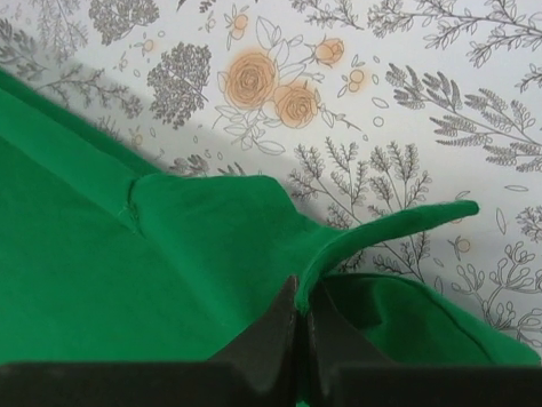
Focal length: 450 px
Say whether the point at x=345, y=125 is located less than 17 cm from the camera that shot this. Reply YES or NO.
NO
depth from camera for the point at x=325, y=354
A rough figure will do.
8 cm
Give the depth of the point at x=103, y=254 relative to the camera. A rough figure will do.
34 cm
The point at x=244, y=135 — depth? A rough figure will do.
31 cm
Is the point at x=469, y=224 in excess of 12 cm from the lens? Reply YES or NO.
YES
